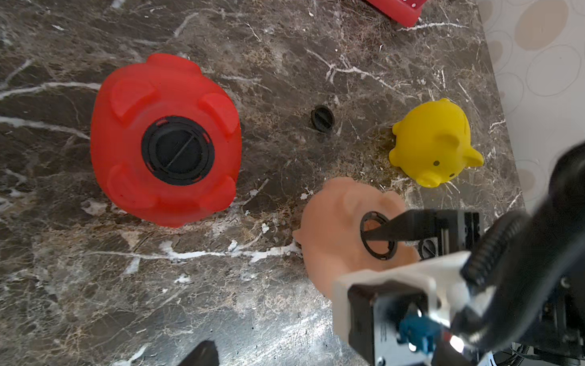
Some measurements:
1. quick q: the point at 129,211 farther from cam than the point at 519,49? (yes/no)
no
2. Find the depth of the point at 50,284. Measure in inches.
8.9 in
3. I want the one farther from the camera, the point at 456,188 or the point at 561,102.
the point at 561,102
